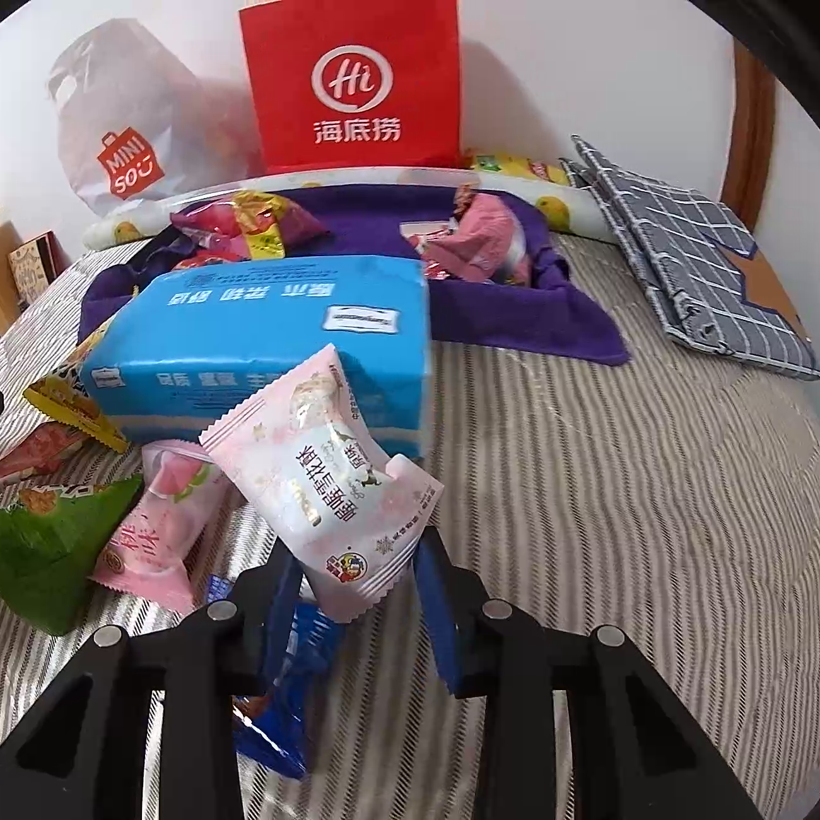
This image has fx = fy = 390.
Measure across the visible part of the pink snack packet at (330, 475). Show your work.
Actual span ≈ 6.9 cm
Edge pixels: (265, 386), (401, 574)
Span in the image = √((401 - 265)² + (574 - 386)²) = 232 px
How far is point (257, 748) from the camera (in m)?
0.092
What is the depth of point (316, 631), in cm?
11.7
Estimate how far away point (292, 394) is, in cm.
11.2
